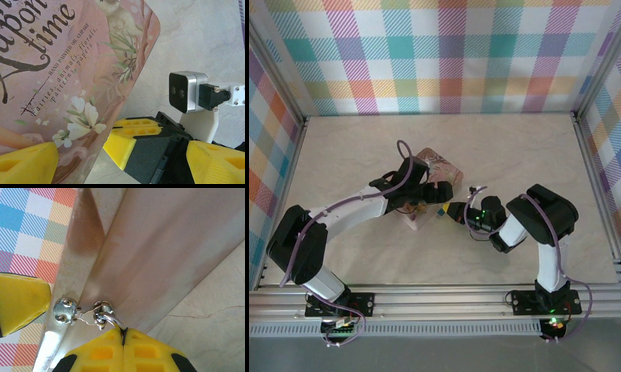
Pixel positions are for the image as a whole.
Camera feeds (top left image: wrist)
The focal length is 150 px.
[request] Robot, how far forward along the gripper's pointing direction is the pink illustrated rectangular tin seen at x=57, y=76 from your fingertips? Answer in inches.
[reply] around 0.9 in
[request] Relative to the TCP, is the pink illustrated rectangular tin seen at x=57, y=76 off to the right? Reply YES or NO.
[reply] NO
